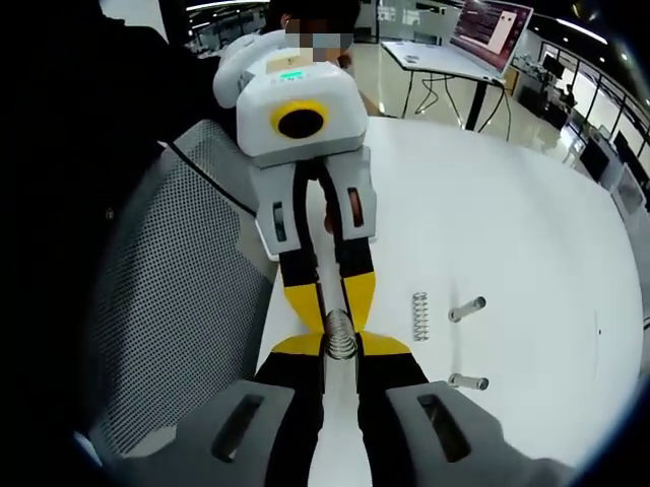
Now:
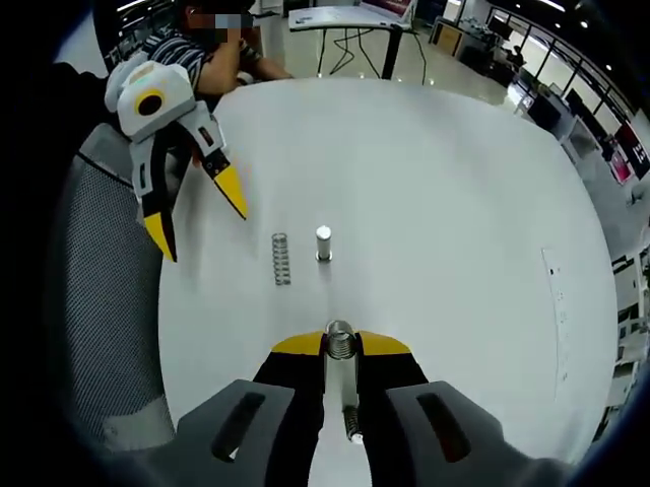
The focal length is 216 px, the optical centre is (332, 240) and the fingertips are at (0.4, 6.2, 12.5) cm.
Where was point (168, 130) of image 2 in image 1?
[309, 164]
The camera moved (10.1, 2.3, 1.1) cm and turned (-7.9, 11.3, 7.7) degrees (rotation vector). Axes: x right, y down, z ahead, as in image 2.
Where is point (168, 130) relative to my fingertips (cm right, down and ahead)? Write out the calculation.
In image 1: (309, 164)
Lens distortion: too large to triangulate
Depth: about 14.5 cm
Right of the camera: about -16.3 cm
Down from the camera: about -10.9 cm
From the fingertips = (right, down, depth) - fingertips = (-16.3, -10.9, 14.5) - (0.4, 6.2, 12.5) = (-16.7, -17.1, 2.0) cm
Would the fingertips close on that exact spot? no
